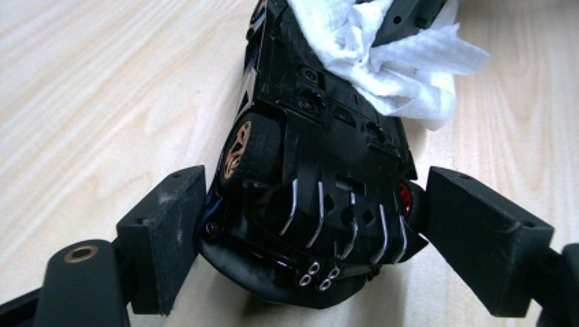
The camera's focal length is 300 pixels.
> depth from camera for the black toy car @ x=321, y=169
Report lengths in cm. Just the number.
7.6
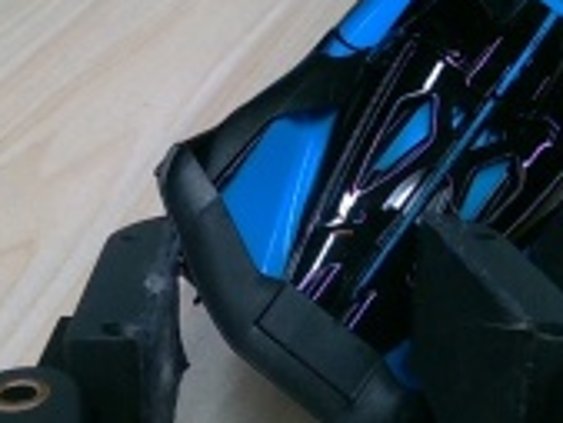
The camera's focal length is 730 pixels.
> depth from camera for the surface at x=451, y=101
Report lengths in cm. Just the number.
12.2
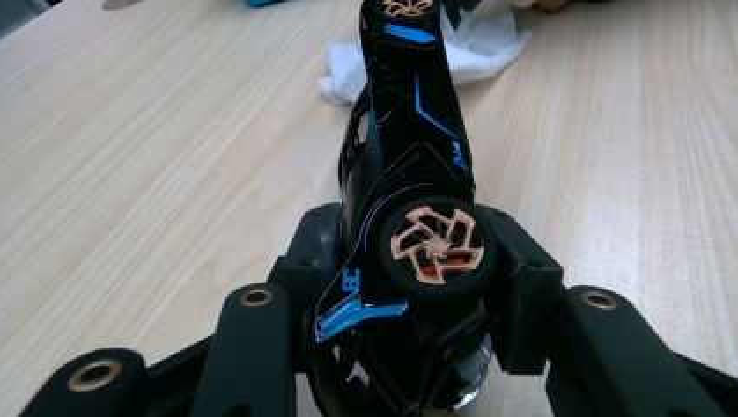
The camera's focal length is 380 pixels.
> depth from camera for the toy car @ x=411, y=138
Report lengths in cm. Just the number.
8.4
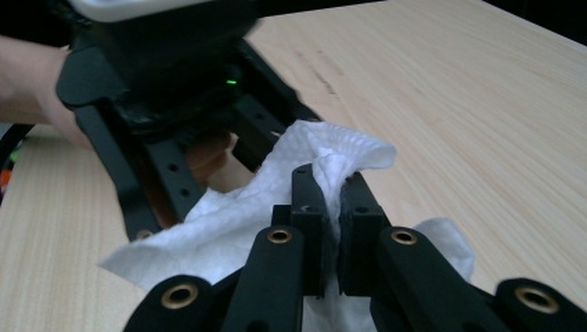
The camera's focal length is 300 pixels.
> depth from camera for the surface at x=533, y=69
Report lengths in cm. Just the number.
32.0
